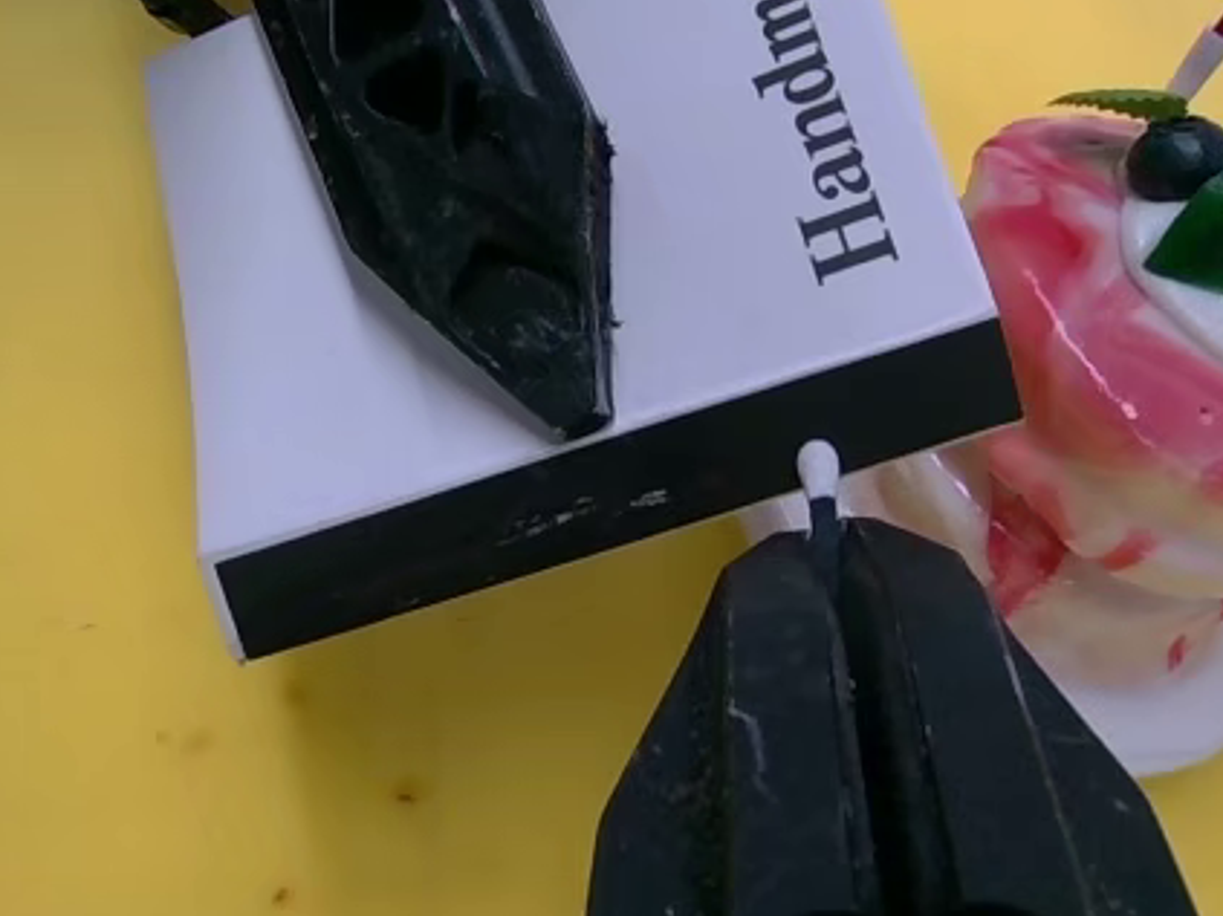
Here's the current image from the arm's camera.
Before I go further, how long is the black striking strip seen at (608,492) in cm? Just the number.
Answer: 7.8
